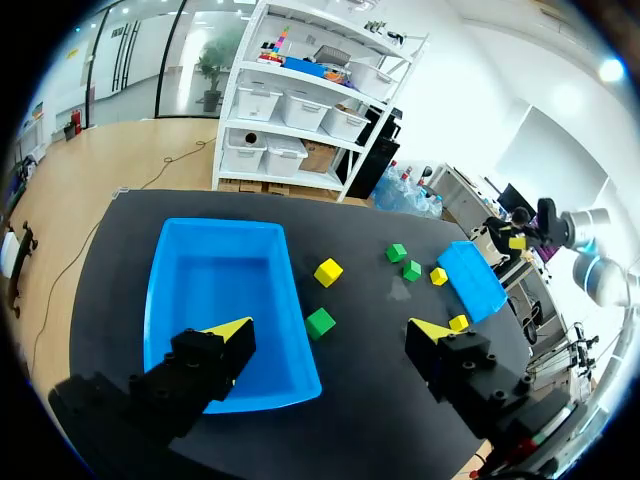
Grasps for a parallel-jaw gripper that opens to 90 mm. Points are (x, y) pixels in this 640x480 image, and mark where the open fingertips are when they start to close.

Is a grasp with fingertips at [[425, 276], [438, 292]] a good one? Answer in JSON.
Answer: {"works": false, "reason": "misses"}

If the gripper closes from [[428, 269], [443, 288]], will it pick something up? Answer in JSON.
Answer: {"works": true}

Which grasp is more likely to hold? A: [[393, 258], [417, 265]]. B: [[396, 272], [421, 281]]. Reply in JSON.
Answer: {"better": "B", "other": "misses"}

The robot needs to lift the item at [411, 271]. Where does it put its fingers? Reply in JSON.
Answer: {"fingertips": [[400, 265], [418, 280]]}

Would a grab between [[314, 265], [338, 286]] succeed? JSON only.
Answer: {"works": true}

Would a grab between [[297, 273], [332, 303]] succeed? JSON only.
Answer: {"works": false, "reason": "misses"}

